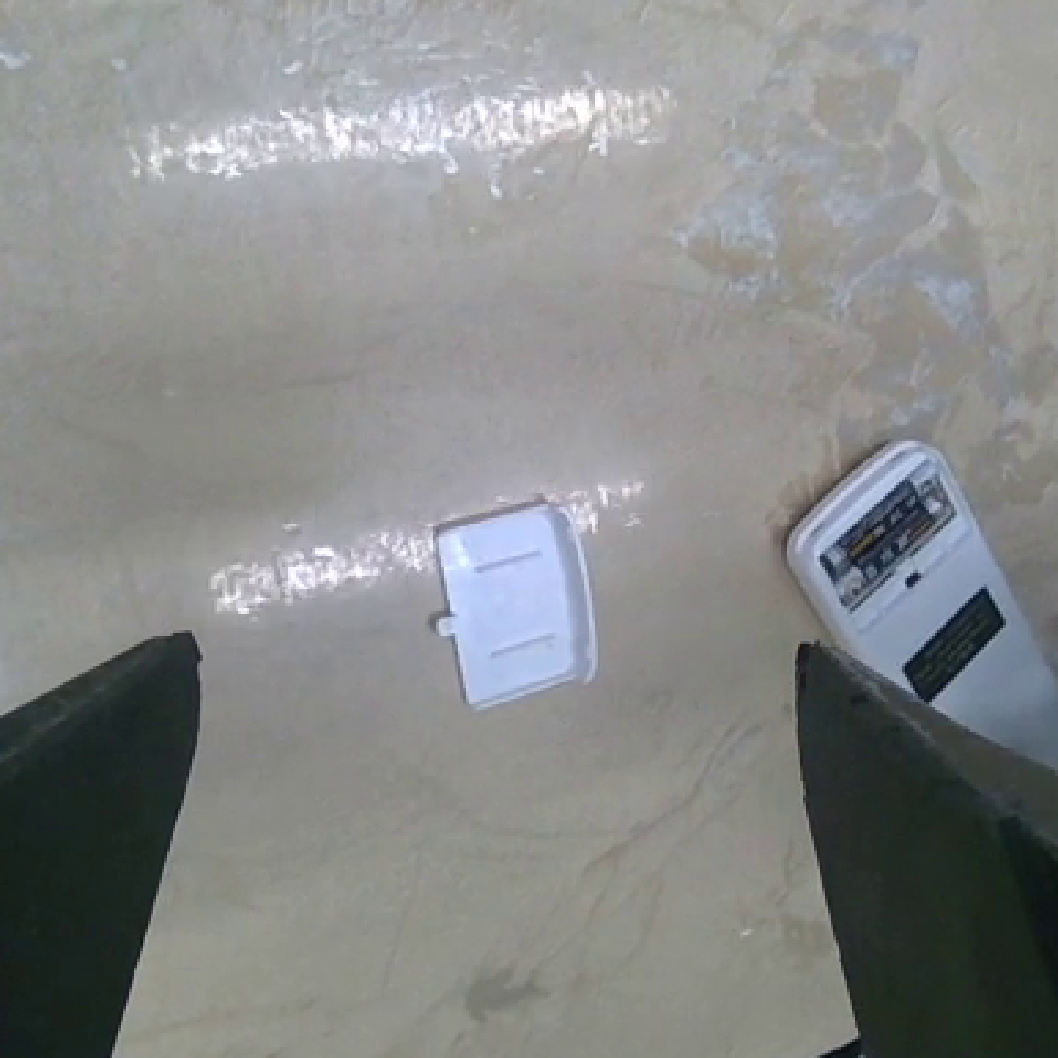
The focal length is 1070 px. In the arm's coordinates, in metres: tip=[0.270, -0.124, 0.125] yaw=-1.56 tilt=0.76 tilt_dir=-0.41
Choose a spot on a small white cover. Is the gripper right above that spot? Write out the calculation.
Small white cover: pixel (519, 623)
Spot straight below the gripper: (336, 515)
Error right in the picture ≈ 0.047 m
Error up in the picture ≈ -0.032 m
Picture right, in the arm's axes = (cos(yaw), sin(yaw)) = (cos(-1.56), sin(-1.56)) = (0.011, -1.000)
Picture up, in the arm's axes = (-sin(yaw), cos(yaw)) = (1.000, 0.011)
Move = error right * picture right + error up * picture up = 0.047 * (0.011, -1.000) + (-0.032) * (1.000, 0.011) = (-0.031, -0.047) m
Goal = tip + move = (0.270, -0.124) + (-0.031, -0.047) = (0.239, -0.171) m
Distance to move = sqrt((-0.031)^2 + (-0.047)^2) = 0.056 m
Lined up (within 0.02 m)? 0.056 >= 0.02, so no
